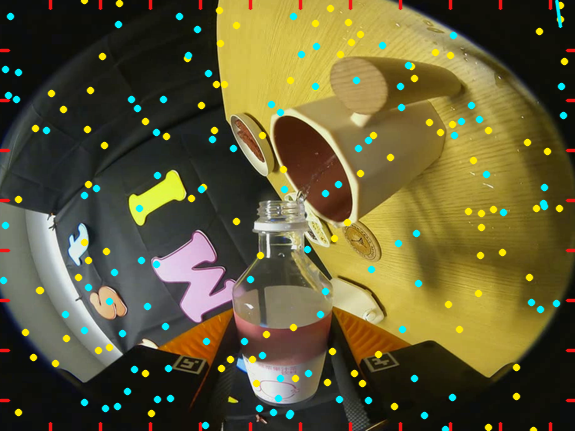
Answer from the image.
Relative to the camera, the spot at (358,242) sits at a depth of 34 cm.
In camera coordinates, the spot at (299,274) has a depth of 11 cm.
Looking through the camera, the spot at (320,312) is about 10 cm away.
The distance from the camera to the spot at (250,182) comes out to 76 cm.
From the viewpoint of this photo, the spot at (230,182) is 75 cm away.
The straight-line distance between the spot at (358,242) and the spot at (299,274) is 26 cm.
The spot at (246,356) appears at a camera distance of 10 cm.
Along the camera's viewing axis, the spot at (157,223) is 69 cm out.
